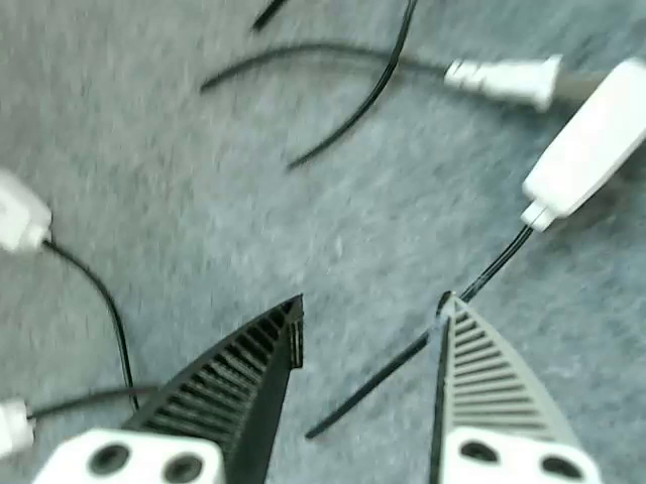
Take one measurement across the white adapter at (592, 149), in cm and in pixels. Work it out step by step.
Physical size ≈ 2.1 cm
Endpoints: (565, 127), (616, 169)
Size in the image = √((616 − 565)² + (169 − 127)²) = 66 px
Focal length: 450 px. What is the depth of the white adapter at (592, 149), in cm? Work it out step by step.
Distance = focal length × physical size / size in the image = 450 × 2.1 / 66 = 14.3 cm
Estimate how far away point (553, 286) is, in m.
0.17
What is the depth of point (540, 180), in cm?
15.7
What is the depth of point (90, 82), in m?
0.26
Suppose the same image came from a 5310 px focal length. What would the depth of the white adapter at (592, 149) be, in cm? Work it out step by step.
Distance = focal length × physical size / size in the image = 5310 × 2.1 / 66 = 169.0 cm
